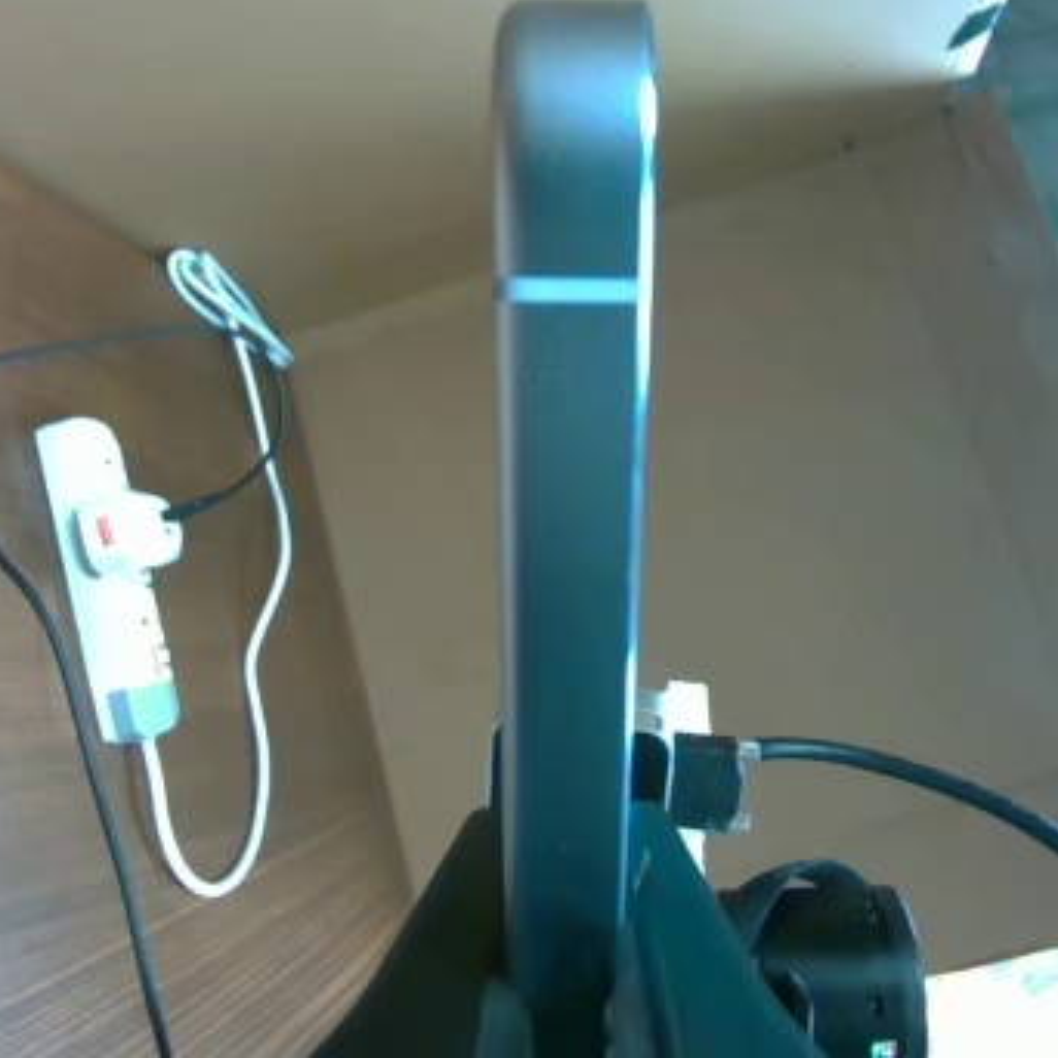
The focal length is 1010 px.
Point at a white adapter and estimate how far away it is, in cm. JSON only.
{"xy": [116, 533], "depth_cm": 59.1}
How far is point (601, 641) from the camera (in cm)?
6.5
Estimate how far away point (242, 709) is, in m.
0.767
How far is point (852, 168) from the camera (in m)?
0.978
